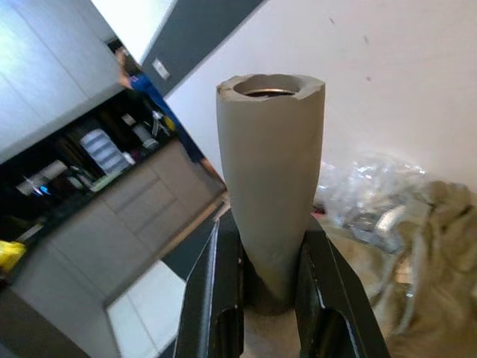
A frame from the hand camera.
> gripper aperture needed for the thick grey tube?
2.0cm.
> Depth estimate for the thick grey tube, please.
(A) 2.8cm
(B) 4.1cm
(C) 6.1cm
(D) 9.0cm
C
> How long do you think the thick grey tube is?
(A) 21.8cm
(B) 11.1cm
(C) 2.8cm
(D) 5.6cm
D
